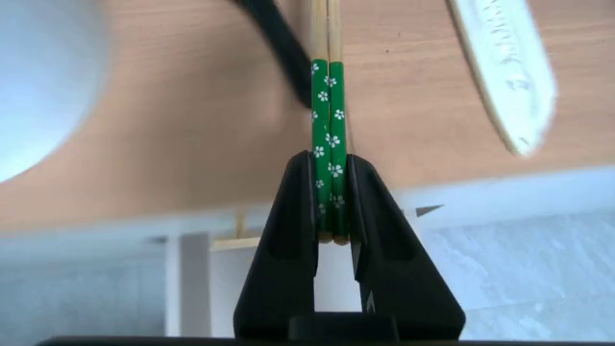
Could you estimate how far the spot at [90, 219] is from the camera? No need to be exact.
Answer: about 8 in
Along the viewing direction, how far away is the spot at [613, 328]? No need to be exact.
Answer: about 35 in
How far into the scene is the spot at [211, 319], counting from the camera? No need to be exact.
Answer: about 21 in
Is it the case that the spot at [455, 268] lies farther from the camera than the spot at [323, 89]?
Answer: yep
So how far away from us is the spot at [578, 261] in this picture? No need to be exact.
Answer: about 36 in
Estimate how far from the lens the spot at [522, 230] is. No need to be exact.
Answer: about 37 in
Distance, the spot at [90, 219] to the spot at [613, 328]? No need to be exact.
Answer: about 51 in
